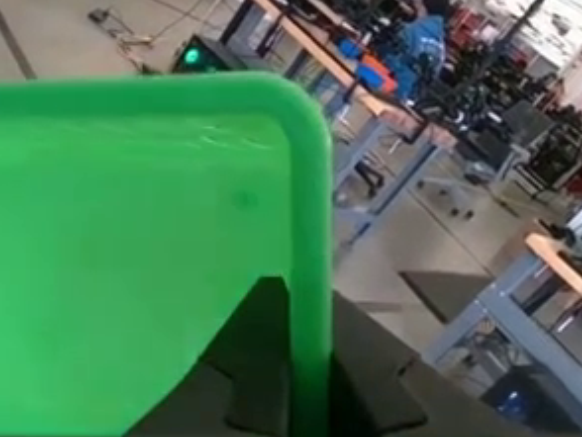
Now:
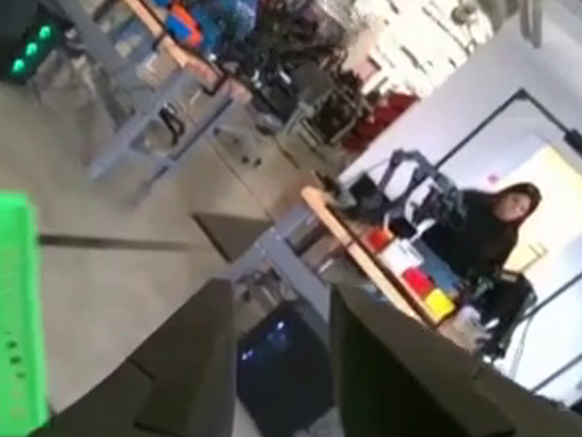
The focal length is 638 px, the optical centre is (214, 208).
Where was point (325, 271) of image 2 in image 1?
[564, 332]
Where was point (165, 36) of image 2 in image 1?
[357, 86]
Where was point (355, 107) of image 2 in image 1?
[580, 147]
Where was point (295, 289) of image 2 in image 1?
[528, 353]
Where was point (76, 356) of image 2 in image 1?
hidden
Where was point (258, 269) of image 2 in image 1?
[480, 331]
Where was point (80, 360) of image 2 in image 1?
hidden
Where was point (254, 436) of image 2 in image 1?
out of view
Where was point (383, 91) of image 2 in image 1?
out of view
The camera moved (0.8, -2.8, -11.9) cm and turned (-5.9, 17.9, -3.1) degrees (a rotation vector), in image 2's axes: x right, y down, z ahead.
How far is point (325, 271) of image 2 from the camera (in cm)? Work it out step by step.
Match in image 1: (564, 332)
Lens distortion: small
With the camera's turn undone = (564, 332) rotated by (5.9, -17.9, 3.1) degrees = (329, 267)
Shift in x = 329 - 325 = 4 px, too small to triangulate
Estimated depth ≈ 308.3 cm
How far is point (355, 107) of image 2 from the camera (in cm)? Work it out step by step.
Match in image 1: (580, 147)
Lens distortion: small
With the camera's turn undone = (580, 147) rotated by (5.9, -17.9, 3.1) degrees = (356, 103)
Shift in y = 103 - 107 = -4 px, too small to triangulate
Estimated depth ≈ 482.8 cm
